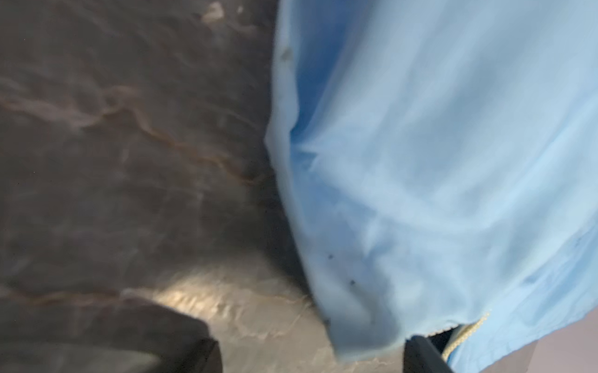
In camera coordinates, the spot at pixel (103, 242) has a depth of 0.07 m.
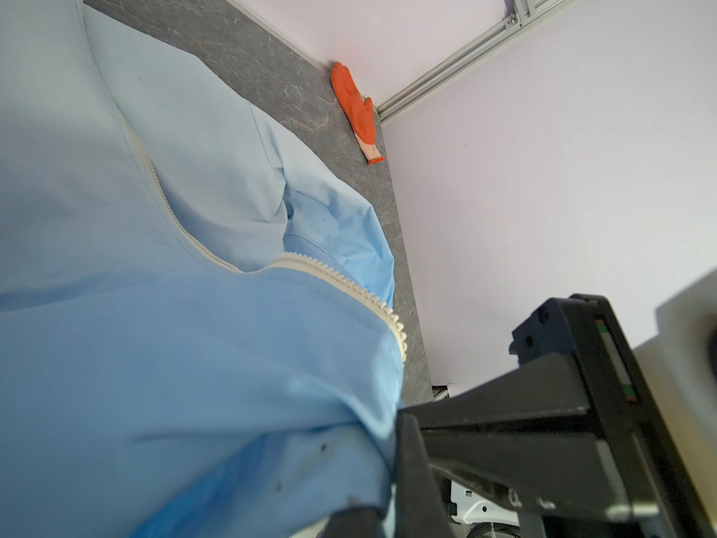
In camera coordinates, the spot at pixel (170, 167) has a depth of 0.32 m.
